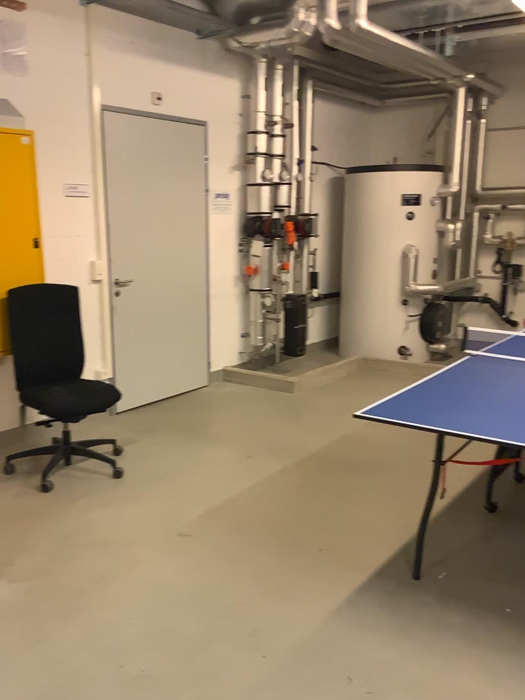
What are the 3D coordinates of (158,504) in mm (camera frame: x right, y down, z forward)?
(-553, 825, 3713)

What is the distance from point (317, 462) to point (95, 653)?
2197mm

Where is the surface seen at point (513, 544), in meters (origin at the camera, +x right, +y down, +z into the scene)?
(1.18, 0.92, 3.31)

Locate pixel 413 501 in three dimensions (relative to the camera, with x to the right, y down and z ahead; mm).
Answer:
(822, 825, 3824)

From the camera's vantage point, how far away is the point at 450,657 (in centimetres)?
246

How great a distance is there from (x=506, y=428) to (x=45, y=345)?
277 cm

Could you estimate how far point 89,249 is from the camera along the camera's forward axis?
495cm

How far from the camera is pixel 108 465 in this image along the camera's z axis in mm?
4088

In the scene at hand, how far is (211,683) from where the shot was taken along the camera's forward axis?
2287 mm

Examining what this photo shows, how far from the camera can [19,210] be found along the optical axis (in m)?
4.12

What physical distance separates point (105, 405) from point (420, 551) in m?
1.91

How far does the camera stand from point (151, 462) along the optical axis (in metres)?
4.36

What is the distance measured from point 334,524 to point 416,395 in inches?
34.5

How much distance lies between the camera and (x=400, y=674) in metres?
2.36

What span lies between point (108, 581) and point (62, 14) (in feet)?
11.9

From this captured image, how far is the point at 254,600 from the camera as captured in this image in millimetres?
2803

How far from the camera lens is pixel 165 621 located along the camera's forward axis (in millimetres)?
2646
